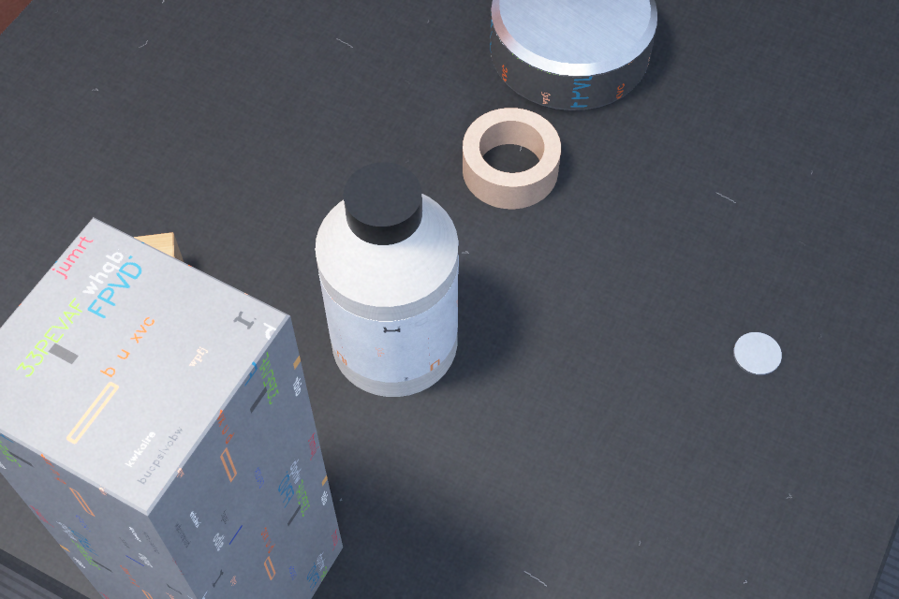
Does the camera see the bottle at pixel (390, 282) at a greater distance than the coin at pixel (758, 354)? Return JSON.
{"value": false}
Is it pixel (189, 402) or pixel (541, 544) that's closer to the camera? Return JSON.
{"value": "pixel (189, 402)"}
What's the depth of pixel (209, 31) in this frame in cm? Return JSON.
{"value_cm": 67.2}
